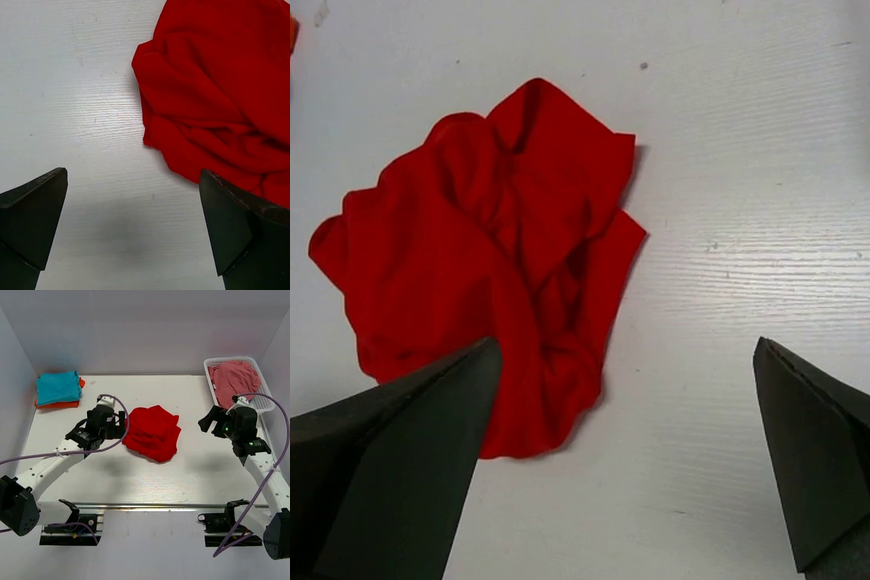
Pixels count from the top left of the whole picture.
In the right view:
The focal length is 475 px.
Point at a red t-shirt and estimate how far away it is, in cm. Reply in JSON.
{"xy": [489, 254], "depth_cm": 30.4}
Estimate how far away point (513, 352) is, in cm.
30.6
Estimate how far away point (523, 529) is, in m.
0.36
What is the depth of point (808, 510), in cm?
10.3
